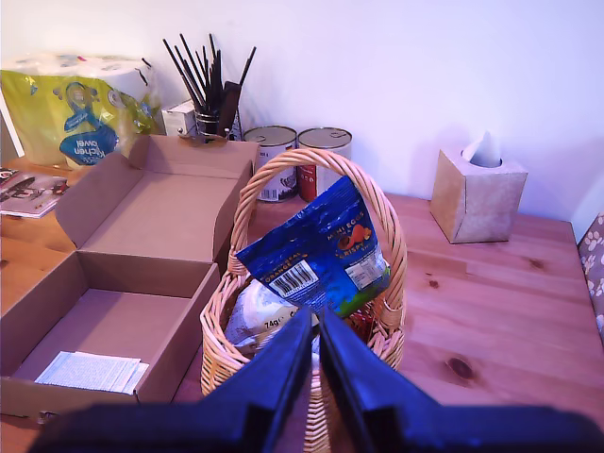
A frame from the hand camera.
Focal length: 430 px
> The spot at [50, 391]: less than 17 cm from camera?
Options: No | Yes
No
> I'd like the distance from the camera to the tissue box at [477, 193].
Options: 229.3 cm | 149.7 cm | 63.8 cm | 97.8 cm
63.8 cm
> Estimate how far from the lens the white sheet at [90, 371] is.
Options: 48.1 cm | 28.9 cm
48.1 cm
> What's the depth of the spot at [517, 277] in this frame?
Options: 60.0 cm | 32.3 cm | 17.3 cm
60.0 cm
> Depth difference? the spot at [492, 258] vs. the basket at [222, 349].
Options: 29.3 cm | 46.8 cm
29.3 cm
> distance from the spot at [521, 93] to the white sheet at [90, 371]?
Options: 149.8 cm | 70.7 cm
70.7 cm
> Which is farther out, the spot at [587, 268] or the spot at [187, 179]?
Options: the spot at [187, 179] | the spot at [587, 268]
the spot at [187, 179]
